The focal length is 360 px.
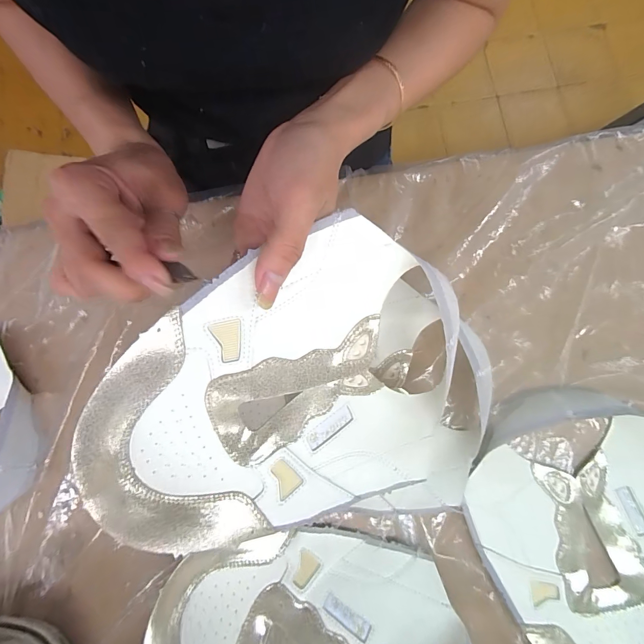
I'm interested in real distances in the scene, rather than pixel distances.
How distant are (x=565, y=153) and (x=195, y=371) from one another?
367 millimetres

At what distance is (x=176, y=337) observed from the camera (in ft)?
0.597

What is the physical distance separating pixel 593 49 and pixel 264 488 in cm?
162.8

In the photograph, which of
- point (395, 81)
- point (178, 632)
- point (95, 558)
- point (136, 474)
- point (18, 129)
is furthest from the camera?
point (18, 129)

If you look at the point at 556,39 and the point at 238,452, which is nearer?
the point at 238,452

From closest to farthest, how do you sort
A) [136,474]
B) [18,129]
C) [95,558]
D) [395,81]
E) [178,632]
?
[136,474]
[395,81]
[178,632]
[95,558]
[18,129]

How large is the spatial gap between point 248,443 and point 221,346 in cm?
6.5

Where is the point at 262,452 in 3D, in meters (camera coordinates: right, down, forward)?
(-0.035, 0.076, 0.223)

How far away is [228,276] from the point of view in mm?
187

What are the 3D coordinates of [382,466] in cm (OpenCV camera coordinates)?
(4.0, 9.4, 25.3)

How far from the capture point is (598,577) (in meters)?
0.295

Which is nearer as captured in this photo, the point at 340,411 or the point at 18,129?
the point at 340,411

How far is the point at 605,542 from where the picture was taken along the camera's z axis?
0.297m

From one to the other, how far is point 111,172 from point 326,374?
0.539 feet

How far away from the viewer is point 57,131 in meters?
1.071

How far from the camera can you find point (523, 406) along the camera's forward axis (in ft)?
0.979

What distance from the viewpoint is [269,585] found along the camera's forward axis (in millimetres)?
286

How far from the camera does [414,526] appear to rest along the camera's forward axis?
29.9cm

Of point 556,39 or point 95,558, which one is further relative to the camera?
point 556,39

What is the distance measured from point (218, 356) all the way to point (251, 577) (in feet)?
0.641

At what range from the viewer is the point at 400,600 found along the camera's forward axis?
28.4 centimetres

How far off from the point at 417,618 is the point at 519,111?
1.294 m

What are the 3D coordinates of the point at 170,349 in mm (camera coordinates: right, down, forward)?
(-75, 13, 182)
